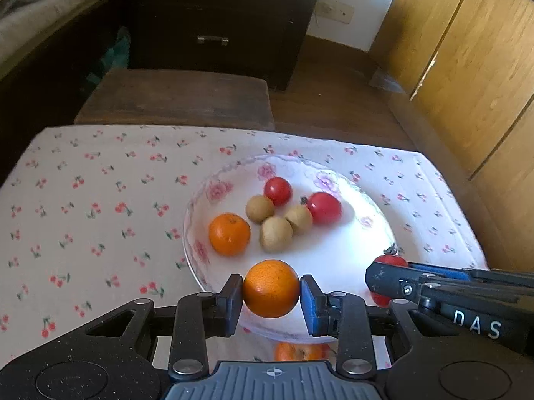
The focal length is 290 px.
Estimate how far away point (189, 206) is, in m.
0.224
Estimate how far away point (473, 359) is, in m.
0.053
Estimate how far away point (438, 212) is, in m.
0.345
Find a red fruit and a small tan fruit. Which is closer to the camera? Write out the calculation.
Red fruit: at (278, 189), depth ≈ 26.7 cm
Small tan fruit: at (275, 230), depth ≈ 23.8 cm
Compare the depths: 23.8 < 26.7
Closer: small tan fruit
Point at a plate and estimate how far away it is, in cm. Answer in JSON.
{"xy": [335, 253], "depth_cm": 26.4}
